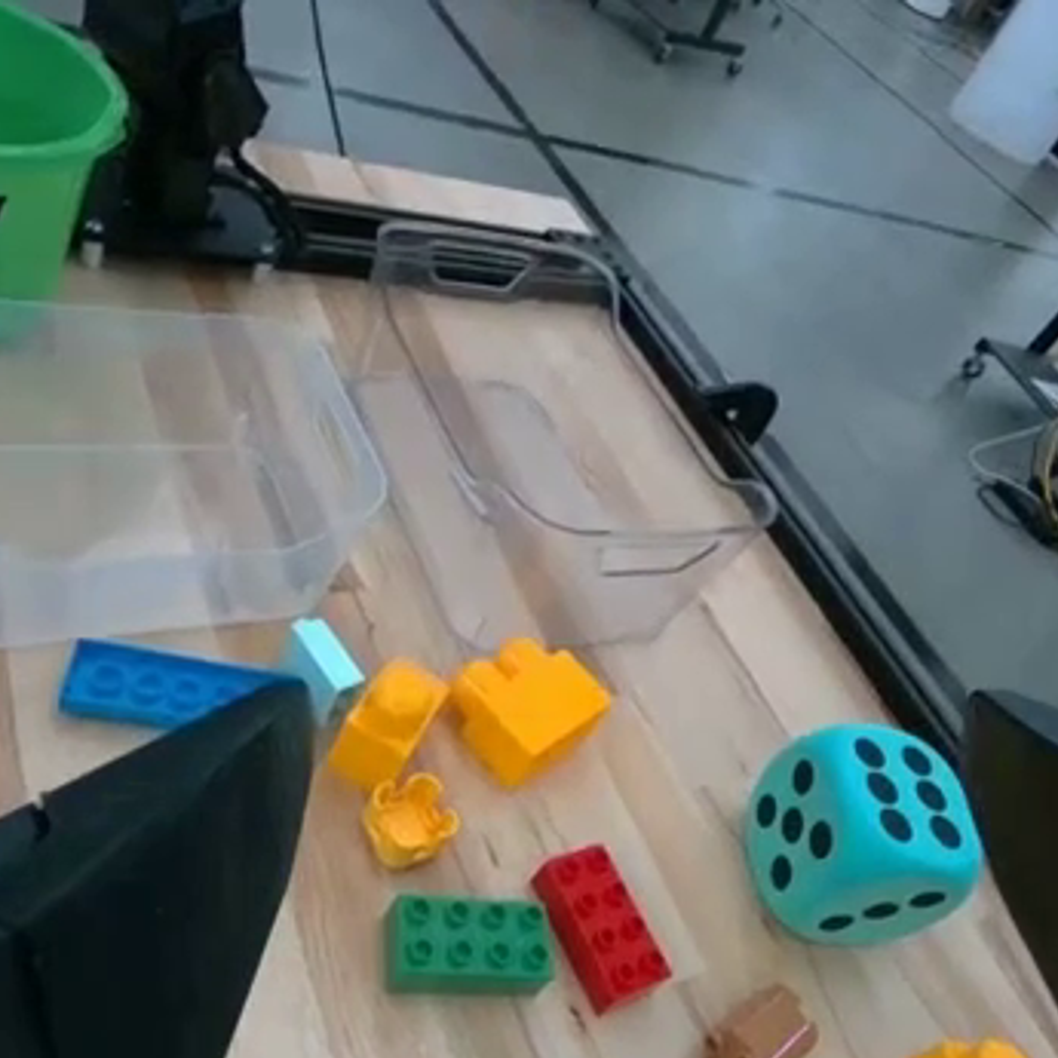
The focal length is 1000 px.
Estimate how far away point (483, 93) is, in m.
3.896
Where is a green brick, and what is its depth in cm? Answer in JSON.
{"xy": [464, 946], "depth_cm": 39.6}
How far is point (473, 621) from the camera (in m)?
0.548
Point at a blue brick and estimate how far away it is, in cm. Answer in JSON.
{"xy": [320, 660], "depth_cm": 44.8}
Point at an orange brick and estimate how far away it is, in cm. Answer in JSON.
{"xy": [532, 700], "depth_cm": 48.2}
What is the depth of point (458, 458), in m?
0.634
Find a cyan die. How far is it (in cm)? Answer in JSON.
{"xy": [866, 860], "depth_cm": 44.4}
